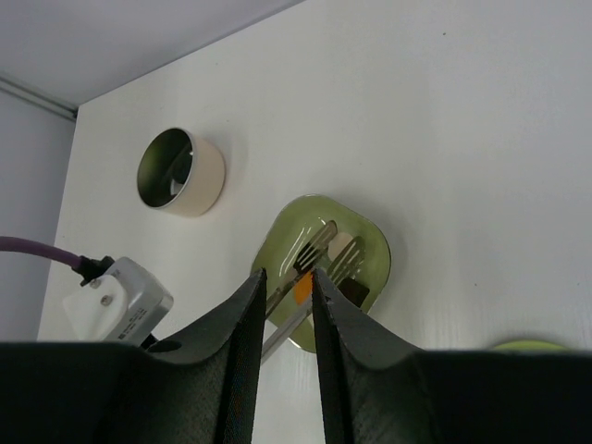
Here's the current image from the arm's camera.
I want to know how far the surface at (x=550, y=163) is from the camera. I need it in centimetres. 31.0 cm
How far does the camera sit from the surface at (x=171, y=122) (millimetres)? 608 mm
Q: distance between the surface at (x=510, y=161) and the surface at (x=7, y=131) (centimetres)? 89.9 cm
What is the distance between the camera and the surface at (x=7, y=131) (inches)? 29.0 in
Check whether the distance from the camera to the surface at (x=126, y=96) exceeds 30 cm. Yes
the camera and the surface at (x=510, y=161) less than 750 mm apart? Yes
